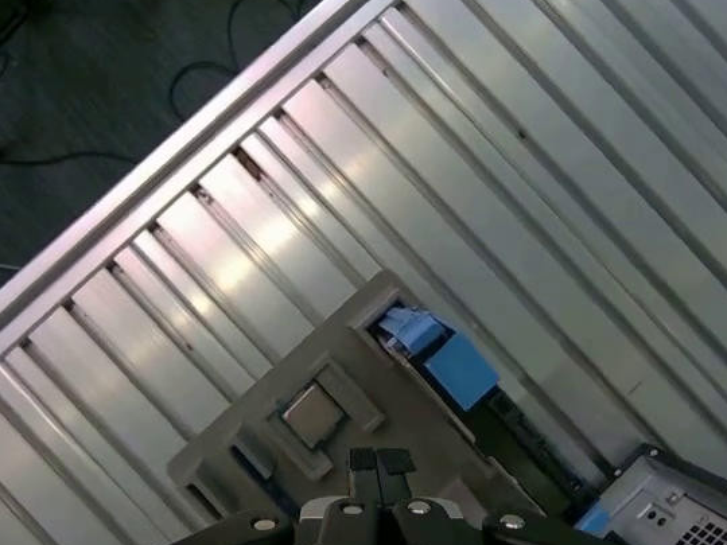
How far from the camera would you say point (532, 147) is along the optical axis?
397 millimetres

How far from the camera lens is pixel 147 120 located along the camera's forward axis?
1.185 meters

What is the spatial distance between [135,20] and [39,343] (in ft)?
3.535

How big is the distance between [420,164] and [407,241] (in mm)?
56

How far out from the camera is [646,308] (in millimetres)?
397

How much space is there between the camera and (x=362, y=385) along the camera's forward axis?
36.8 cm

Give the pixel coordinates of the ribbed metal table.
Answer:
(547,140)

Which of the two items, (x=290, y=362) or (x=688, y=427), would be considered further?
(x=688, y=427)

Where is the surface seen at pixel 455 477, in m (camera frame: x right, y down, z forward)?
(0.064, 0.141, 0.372)

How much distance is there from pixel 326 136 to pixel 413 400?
19.6 cm

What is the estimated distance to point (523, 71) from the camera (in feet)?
1.296

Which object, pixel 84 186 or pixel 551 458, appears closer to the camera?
pixel 551 458

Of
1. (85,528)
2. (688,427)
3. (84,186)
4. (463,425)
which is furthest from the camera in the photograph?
(84,186)

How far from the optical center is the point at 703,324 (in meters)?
0.399

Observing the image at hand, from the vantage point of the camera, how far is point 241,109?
383 millimetres

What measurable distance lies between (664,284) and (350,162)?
24.7 centimetres

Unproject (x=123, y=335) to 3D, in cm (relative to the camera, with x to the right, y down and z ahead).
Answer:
(-16.8, 4.4, 36.7)

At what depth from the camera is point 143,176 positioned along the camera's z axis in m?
0.369
